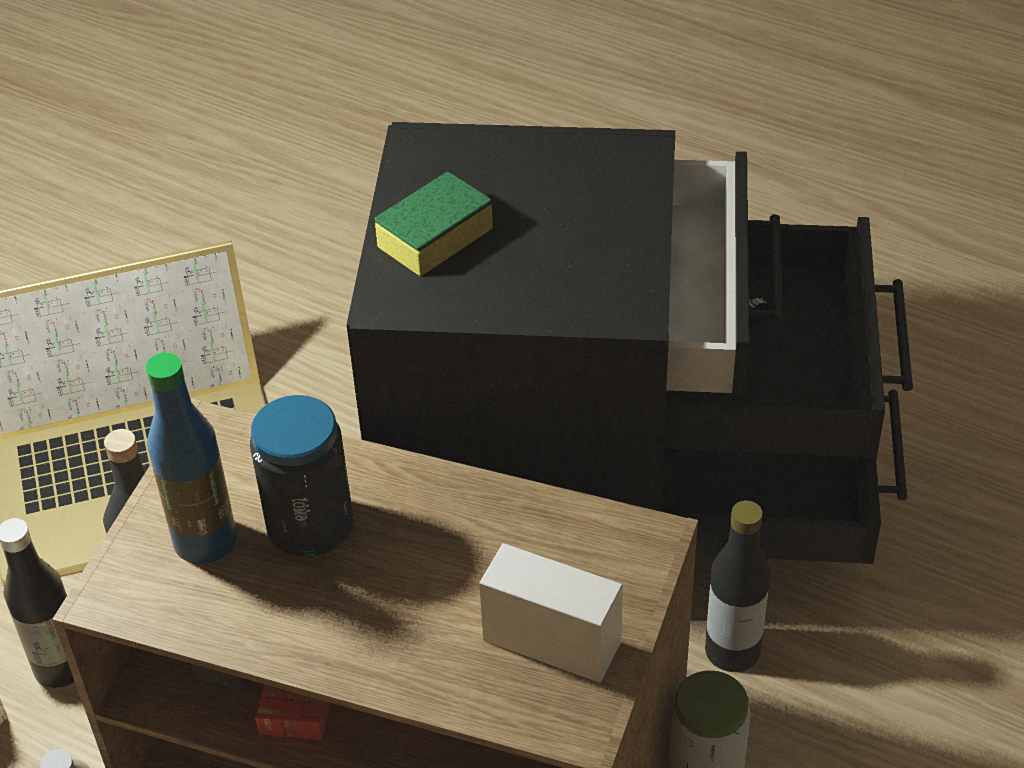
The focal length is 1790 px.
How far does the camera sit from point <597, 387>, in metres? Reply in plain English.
I'd estimate 1.72 m.
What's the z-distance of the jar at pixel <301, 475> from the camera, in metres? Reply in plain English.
Around 1.57 m.
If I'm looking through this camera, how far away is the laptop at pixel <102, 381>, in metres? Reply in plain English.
It's about 2.16 m away.
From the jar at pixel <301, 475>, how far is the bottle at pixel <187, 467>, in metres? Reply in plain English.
0.10 m
